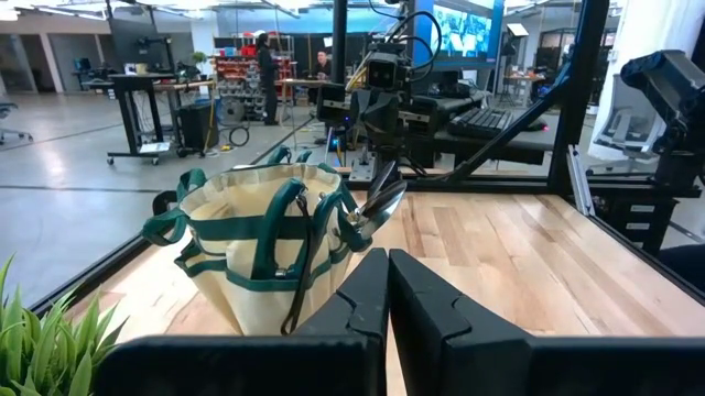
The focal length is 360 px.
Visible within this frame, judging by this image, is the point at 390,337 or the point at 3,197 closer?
the point at 390,337

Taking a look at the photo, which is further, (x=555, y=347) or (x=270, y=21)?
(x=270, y=21)

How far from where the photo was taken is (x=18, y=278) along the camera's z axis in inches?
66.07

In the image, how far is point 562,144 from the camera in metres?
0.687

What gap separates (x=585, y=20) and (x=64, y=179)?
135.56 inches

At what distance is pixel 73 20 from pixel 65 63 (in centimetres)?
54.4

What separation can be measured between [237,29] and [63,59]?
240.7cm

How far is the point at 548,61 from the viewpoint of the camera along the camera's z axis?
349.1 cm

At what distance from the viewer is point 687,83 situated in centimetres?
67.4

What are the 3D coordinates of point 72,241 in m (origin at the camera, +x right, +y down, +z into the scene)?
(-1.591, 0.226, 1.980)

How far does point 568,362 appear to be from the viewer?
36 mm

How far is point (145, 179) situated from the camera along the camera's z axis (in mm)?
2800

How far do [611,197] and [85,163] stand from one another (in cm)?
382.2

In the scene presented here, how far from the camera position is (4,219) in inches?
86.78

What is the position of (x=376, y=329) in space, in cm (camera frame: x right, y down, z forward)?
(0.3, 2.2, 6.0)

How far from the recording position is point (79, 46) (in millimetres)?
4453

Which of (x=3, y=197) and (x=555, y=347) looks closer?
(x=555, y=347)
